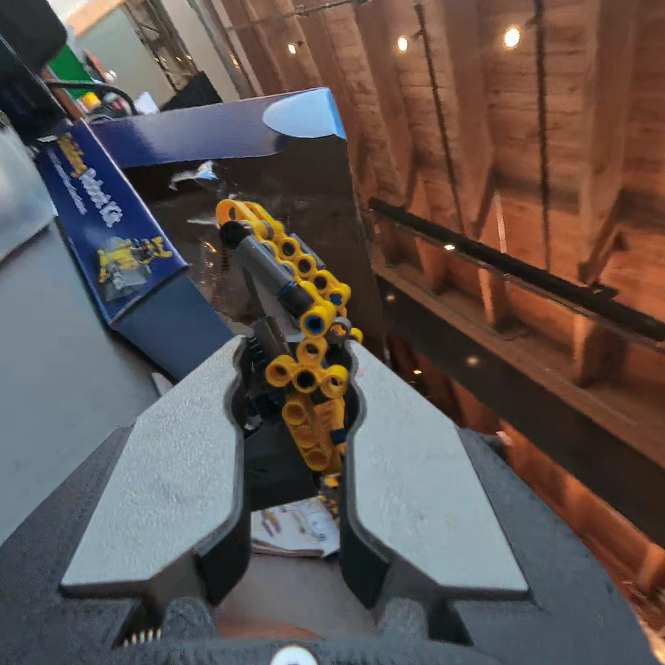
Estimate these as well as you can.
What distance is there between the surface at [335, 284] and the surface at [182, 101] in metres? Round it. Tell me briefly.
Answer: It comes to 1.8 m.
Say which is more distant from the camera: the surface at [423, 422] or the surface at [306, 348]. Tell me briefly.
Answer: It's the surface at [306, 348].
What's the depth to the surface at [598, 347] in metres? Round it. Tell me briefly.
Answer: 4.5 m or so.
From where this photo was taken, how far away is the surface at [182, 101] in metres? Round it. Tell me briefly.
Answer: I'd estimate 1.7 m.
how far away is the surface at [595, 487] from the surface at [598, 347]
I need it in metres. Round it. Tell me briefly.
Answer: I'd say 1.5 m.
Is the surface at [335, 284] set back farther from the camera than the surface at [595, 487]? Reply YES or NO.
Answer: NO.
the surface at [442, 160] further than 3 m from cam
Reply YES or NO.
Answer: YES.
